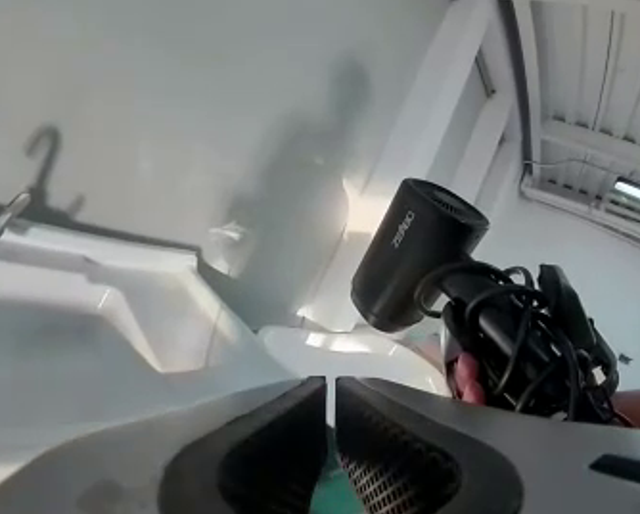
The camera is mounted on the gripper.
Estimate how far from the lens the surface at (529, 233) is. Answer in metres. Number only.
3.509
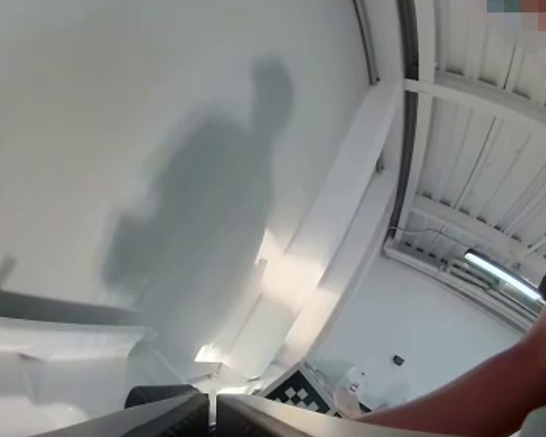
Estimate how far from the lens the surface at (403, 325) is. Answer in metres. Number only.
3.717
